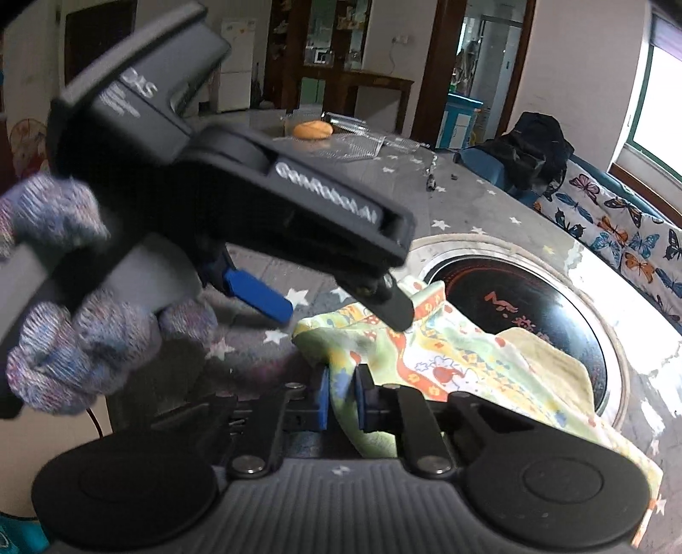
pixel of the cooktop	(x=512, y=298)
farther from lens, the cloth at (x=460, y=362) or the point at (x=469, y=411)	cloth at (x=460, y=362)
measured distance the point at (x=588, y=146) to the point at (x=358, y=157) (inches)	74.2
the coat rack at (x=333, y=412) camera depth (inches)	Not found.
